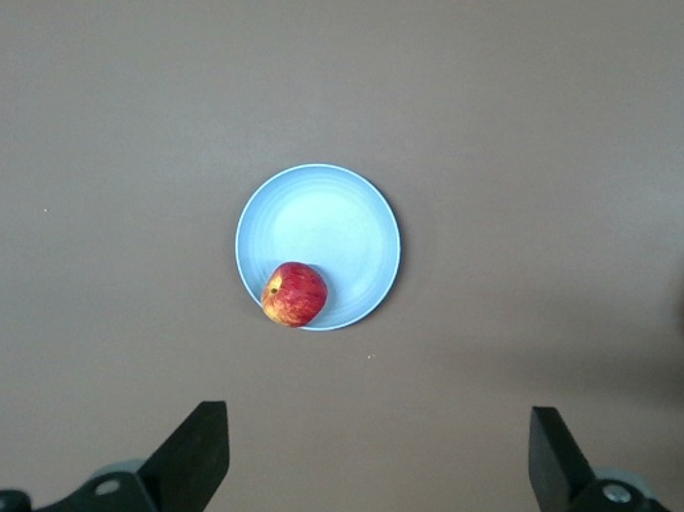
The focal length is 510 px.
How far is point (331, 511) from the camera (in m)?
0.651
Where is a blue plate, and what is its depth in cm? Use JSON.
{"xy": [318, 216], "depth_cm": 62.7}
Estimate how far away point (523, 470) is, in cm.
63.6
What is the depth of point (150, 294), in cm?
65.0
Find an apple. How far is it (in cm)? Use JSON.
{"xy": [294, 295], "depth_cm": 57.8}
